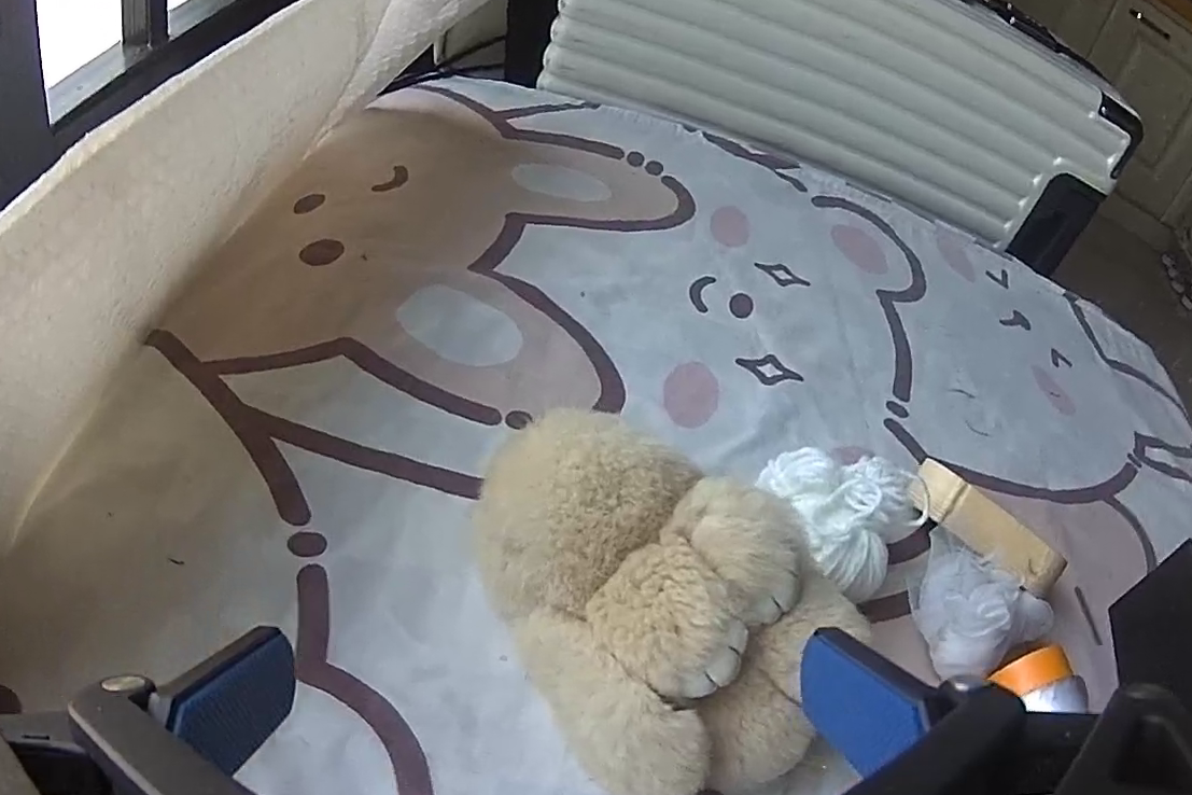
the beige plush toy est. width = 4 in
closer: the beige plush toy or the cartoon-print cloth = the beige plush toy
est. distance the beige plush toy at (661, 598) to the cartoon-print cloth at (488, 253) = 10 in
